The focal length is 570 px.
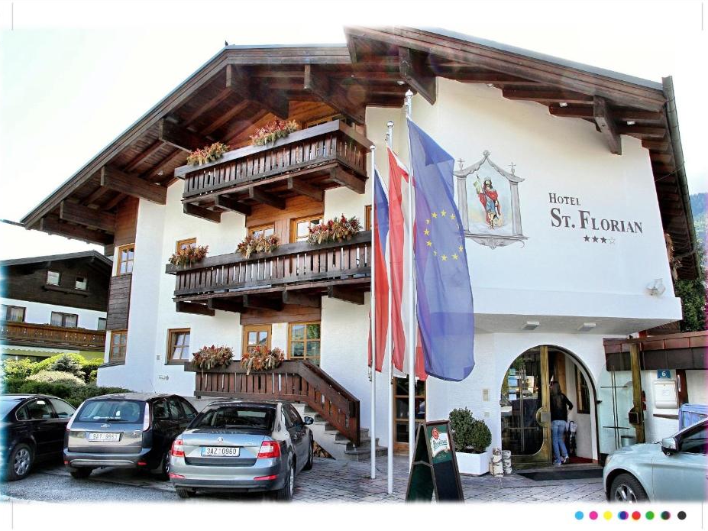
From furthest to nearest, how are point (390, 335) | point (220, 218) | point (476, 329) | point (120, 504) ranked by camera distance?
point (220, 218) > point (476, 329) > point (390, 335) > point (120, 504)

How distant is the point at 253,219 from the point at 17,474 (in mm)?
9434

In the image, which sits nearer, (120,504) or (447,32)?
(120,504)

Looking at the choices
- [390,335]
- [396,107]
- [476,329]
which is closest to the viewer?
[390,335]

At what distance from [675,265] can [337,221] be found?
1159 cm

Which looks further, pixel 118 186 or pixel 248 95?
pixel 118 186

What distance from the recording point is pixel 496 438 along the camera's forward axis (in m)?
11.1

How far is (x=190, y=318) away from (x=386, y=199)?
10.1m

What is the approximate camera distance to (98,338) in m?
32.1

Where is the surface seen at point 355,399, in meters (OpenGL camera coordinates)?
(0.04, -3.10, -13.22)

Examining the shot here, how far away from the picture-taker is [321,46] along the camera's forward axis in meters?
12.5

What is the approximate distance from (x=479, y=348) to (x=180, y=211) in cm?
1203

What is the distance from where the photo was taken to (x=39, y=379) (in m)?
21.4

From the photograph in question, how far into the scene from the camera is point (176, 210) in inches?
767

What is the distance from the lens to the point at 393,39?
11.0 metres

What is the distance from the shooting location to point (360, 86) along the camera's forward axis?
13815 millimetres

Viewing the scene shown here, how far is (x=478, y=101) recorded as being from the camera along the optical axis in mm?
12307

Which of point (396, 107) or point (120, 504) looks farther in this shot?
point (396, 107)

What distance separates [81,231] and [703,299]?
23.8 meters

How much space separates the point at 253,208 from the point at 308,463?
342 inches

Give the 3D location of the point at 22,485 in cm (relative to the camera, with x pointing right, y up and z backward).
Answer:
(-531, -352, -916)

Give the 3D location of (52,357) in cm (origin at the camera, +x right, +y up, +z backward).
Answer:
(-1420, -432, -2694)

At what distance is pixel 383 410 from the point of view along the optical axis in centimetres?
1343
